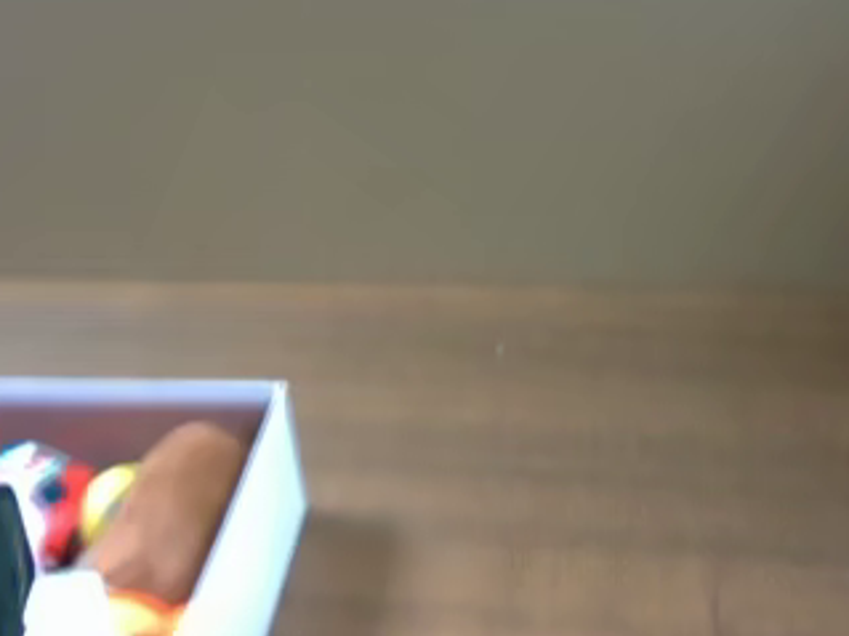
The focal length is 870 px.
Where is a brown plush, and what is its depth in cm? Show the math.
Location: (147, 552)
Endpoints: (131, 589), (211, 427)
Size in the image = √((211 − 131)² + (589 − 427)²) = 181 px
Real size ≈ 8.8 cm
Depth = focal length × real size ÷ size in the image = 870 × 8.8 ÷ 181 = 42.3 cm
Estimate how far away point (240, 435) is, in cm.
48.3
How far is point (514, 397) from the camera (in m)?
0.60
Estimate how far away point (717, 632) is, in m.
0.42
